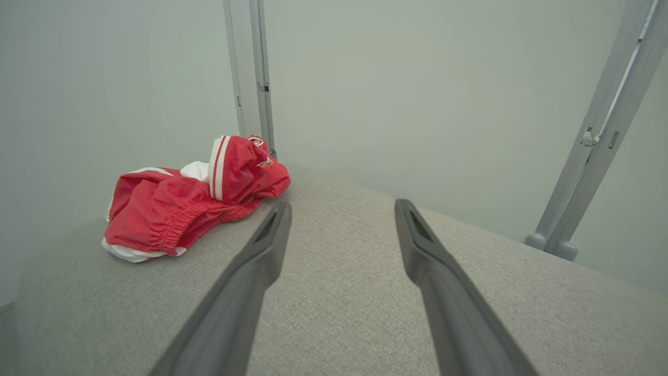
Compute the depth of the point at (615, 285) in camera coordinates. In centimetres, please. It's about 31.0 centimetres away.
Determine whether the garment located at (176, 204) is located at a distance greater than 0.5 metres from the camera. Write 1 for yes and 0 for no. 0
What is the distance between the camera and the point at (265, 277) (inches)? Maybe 3.3 inches.
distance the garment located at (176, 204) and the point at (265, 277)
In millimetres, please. That's roughly 294 millimetres.
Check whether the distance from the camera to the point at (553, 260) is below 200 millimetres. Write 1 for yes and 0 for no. 0
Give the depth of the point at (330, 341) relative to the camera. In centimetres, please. Somewhere near 22.4 centimetres.
